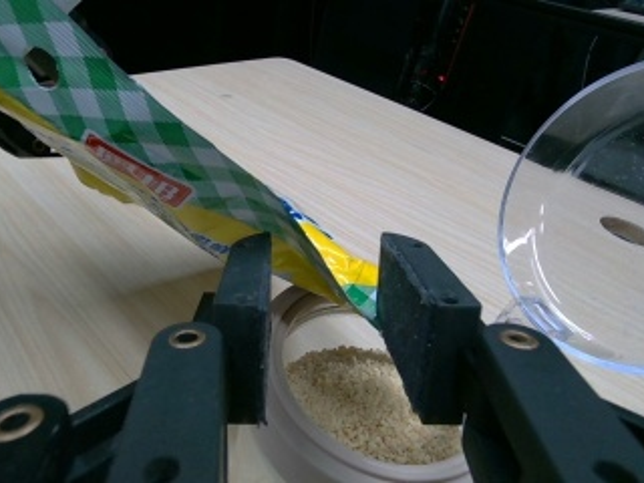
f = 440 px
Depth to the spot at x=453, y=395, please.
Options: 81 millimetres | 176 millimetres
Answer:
81 millimetres
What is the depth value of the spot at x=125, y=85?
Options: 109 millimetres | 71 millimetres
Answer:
109 millimetres
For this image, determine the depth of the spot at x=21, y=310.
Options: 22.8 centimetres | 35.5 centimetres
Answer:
22.8 centimetres
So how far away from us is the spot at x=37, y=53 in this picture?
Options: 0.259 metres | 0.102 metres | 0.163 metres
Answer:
0.102 metres
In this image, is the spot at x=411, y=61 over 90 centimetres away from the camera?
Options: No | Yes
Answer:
Yes
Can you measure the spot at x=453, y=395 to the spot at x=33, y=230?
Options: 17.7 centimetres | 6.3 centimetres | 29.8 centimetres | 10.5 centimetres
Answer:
29.8 centimetres
